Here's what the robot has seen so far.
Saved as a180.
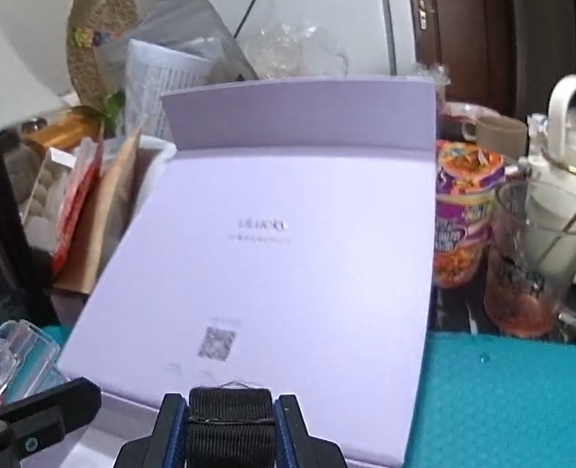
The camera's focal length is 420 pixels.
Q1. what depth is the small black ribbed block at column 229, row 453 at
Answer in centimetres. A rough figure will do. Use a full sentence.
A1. The camera sees the small black ribbed block at column 229, row 453 at a depth of 9 cm.

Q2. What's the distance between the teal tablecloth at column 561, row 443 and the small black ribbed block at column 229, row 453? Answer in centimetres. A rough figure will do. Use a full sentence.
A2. A string stretched from the teal tablecloth at column 561, row 443 to the small black ribbed block at column 229, row 453 would measure 23 cm.

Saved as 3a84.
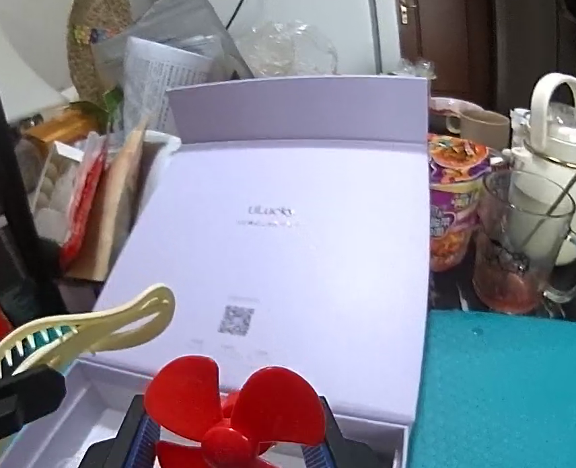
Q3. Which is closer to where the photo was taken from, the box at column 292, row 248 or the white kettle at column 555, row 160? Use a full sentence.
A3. Weighing the box at column 292, row 248 against the white kettle at column 555, row 160 for camera distance, the nearer is the box.

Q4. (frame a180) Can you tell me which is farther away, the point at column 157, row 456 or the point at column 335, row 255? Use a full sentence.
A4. Comparing the point at column 335, row 255 and the point at column 157, row 456, the more distant object is the point at column 335, row 255.

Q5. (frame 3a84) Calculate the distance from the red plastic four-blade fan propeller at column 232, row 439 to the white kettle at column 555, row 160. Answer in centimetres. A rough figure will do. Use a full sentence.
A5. The distance from the red plastic four-blade fan propeller at column 232, row 439 to the white kettle at column 555, row 160 is 39 cm.

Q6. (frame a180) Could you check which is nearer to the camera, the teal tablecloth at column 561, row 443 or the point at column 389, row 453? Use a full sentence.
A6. Depth-wise, of the teal tablecloth at column 561, row 443 and the point at column 389, row 453, the nearer is the point at column 389, row 453.

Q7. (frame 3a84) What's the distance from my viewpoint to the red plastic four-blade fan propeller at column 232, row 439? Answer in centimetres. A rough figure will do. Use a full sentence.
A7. The range from the camera to the red plastic four-blade fan propeller at column 232, row 439 is 9 cm.

